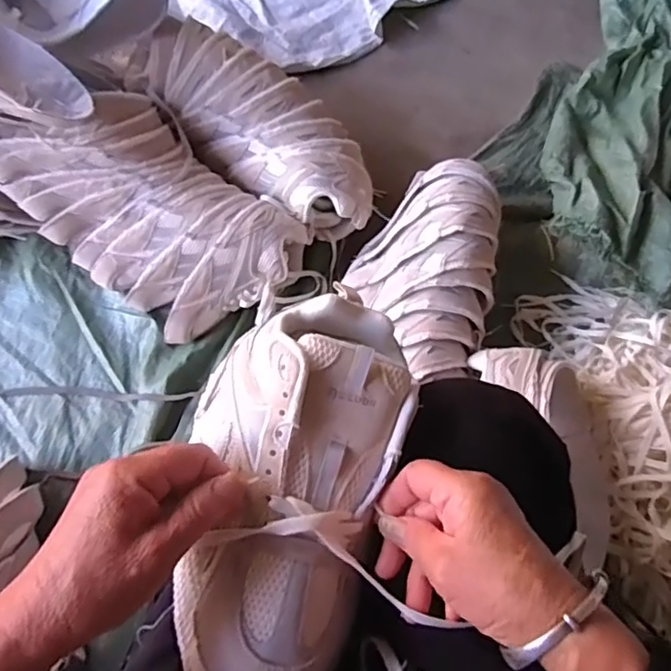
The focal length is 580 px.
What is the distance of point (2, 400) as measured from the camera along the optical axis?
853mm

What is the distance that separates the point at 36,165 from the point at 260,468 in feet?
2.011

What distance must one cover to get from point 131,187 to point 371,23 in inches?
22.40

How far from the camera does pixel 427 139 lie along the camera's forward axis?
0.976 metres

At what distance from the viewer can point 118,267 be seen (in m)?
0.818

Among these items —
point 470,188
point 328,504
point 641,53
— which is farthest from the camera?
point 641,53

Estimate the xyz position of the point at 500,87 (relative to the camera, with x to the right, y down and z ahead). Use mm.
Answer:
(303, -456, 1006)

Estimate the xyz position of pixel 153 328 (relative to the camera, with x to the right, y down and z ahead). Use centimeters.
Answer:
(-25.6, -1.4, 86.1)

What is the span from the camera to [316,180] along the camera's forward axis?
0.766 meters

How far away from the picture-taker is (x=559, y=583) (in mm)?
290

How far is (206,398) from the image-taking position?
401 mm

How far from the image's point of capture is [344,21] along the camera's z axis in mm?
1064

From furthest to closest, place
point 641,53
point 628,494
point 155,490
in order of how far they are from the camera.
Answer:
1. point 641,53
2. point 628,494
3. point 155,490

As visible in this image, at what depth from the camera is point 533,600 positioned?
0.927 ft

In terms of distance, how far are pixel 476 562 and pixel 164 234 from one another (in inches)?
24.57

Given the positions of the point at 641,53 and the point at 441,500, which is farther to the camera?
the point at 641,53

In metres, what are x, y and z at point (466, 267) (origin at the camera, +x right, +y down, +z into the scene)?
(0.166, -0.087, 0.708)

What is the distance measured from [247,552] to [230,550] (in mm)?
11

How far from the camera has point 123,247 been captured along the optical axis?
80.4 cm

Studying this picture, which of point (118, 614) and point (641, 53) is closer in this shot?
point (118, 614)

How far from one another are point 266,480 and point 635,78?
3.198 ft

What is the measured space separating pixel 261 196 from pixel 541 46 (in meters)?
0.642
